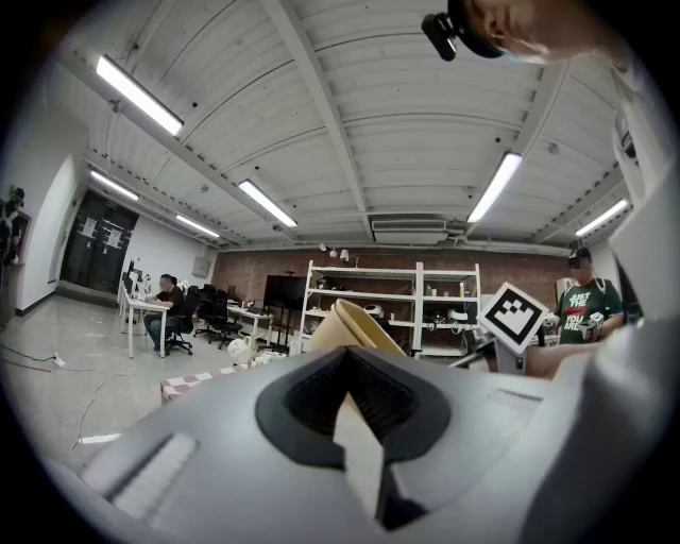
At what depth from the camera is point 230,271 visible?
15.281 feet

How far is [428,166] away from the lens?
5.308ft

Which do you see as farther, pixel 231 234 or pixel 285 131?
pixel 231 234

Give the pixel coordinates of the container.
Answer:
(351, 324)

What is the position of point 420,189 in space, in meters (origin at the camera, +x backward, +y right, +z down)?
(-2.034, 1.115, -1.171)

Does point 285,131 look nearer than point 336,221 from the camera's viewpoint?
Yes

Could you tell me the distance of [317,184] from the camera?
7.301ft

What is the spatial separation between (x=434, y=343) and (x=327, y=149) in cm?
345.1

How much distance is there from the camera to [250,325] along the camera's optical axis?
150.30 inches

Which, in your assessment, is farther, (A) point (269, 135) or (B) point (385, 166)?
(B) point (385, 166)

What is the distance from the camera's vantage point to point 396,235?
2.866 meters

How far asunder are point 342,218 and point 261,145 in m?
1.902

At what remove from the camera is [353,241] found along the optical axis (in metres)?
3.523

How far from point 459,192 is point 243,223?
4.563 metres

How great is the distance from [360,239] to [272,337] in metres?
3.140

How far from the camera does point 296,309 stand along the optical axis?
3.175 metres

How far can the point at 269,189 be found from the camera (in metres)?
2.383

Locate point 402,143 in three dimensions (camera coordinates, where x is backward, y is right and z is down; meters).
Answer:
(-1.407, 0.643, -1.373)
